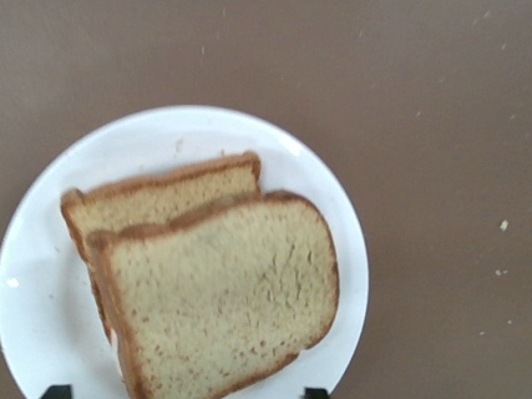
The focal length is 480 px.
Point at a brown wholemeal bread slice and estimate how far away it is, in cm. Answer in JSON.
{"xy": [216, 294], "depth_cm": 26.0}
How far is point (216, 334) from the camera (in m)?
0.26
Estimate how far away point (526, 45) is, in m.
0.35
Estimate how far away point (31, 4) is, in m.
0.28
